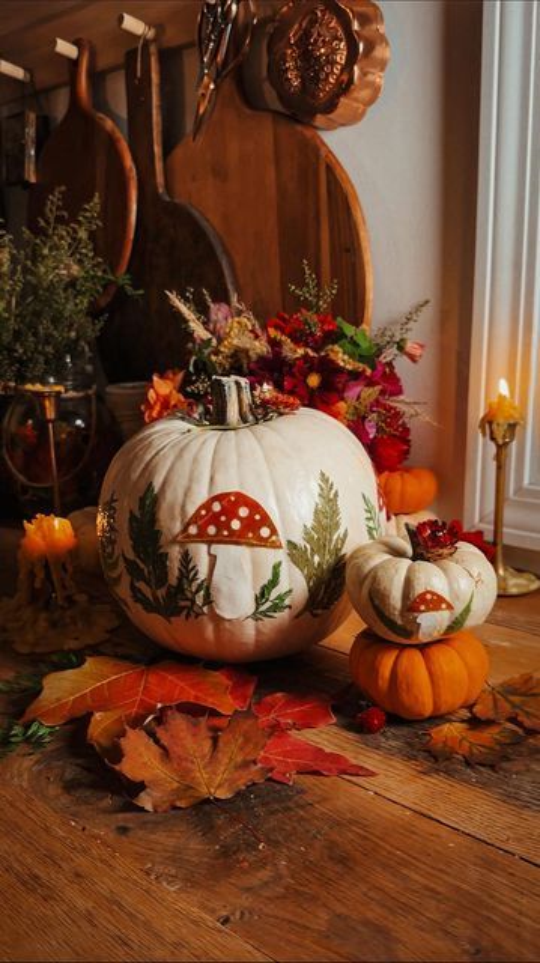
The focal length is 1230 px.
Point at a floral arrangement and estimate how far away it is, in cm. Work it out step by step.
Location: (300, 367)
Endpoints: (191, 349), (417, 407)
Span in the image = √((417 − 191)² + (407 − 349)²) = 233 px
True span ≈ 24.9 cm
Depth = focal length × true span ÷ span in the image = 1230 × 24.9 ÷ 233 = 131.4 cm
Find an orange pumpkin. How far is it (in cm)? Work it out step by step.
Location: (420, 673)
Endpoints: (351, 673), (486, 674)
Span in the image = √((486 − 351)² + (674 − 673)²) = 135 px
True span ≈ 11.4 cm
Depth = focal length × true span ÷ span in the image = 1230 × 11.4 ÷ 135 = 103.9 cm
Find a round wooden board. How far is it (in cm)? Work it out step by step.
Location: (89, 170)
Endpoints: (77, 41), (113, 291)
Span in the image = √((113 − 77)² + (291 − 41)²) = 253 px
True span ≈ 34.9 cm
Depth = focal length × true span ÷ span in the image = 1230 × 34.9 ÷ 253 = 169.7 cm
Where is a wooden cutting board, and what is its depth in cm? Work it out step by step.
Location: (160, 247)
Endpoints: (151, 42), (160, 370)
Span in the image = √((160 − 151)² + (370 − 42)²) = 328 px
True span ≈ 43.4 cm
Depth = focal length × true span ÷ span in the image = 1230 × 43.4 ÷ 328 = 162.8 cm
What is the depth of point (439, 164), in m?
1.358
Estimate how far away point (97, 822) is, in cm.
94.7
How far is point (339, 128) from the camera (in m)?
1.433
